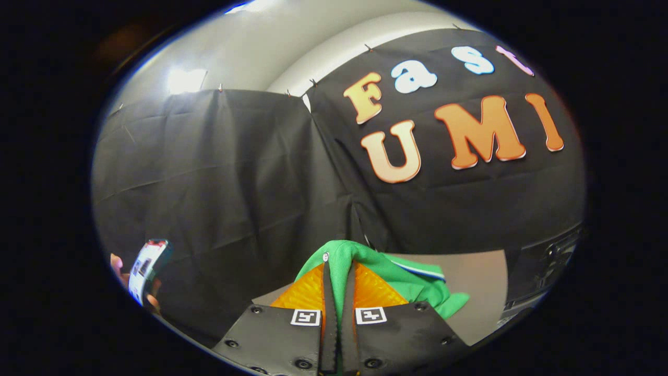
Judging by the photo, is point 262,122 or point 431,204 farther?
point 262,122

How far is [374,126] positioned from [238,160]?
79.7 centimetres

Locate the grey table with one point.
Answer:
(475, 282)

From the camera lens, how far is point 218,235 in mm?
612

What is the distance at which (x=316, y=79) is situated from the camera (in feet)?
3.915

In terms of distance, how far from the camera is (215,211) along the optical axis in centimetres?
63.5

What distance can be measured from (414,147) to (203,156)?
1.077 m

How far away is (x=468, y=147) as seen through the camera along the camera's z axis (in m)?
0.577

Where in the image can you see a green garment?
(396, 277)

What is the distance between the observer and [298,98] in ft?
3.943

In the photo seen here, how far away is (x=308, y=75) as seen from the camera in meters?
1.258

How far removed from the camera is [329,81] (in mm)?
1084

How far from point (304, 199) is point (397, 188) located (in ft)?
1.782

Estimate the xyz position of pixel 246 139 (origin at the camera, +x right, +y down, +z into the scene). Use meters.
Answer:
(-0.533, -0.367, 0.831)

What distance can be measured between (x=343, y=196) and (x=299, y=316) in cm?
105.6

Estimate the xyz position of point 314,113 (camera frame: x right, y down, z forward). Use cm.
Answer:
(-19.9, -78.2, 126.5)

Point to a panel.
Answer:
[543,266]

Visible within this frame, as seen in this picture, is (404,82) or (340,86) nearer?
(404,82)

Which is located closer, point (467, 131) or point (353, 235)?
point (467, 131)

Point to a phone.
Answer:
(147, 269)

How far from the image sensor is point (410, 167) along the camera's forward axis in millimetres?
830
